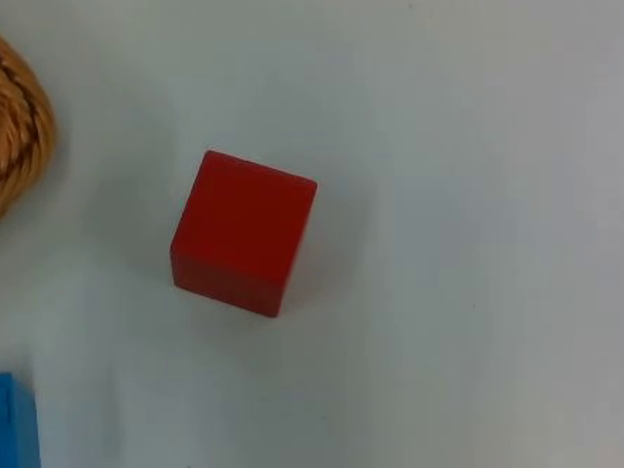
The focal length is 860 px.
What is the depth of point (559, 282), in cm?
39.6
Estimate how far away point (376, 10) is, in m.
0.438
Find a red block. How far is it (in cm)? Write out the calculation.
Location: (243, 231)
Endpoints: (217, 301), (260, 165)
Size in the image = sqrt((260 - 217)^2 + (301 - 165)^2) = 143 px
True size ≈ 6.4 cm
Distance = focal length * true size / size in the image = 860 * 6.4 / 143 = 38.5 cm
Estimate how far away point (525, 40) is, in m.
0.432
